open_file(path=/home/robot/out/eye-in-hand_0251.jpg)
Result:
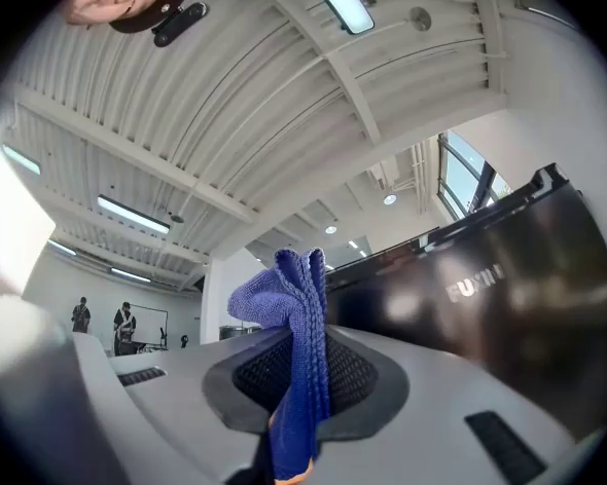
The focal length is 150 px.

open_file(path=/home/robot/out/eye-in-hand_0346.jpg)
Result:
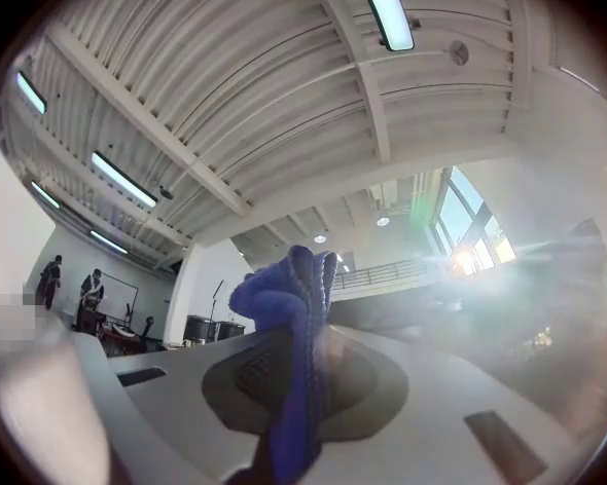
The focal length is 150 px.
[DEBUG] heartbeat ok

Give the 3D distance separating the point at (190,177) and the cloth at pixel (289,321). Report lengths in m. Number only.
2.52
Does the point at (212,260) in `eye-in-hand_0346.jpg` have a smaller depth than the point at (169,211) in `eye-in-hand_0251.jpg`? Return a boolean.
False
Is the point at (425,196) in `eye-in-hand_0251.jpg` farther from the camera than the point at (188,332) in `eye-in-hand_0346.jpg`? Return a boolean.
True
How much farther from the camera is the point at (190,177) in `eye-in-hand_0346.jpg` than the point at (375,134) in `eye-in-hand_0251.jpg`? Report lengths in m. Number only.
0.47
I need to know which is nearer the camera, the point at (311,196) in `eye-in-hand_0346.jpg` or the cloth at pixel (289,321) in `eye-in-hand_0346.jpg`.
cloth at pixel (289,321) in `eye-in-hand_0346.jpg`
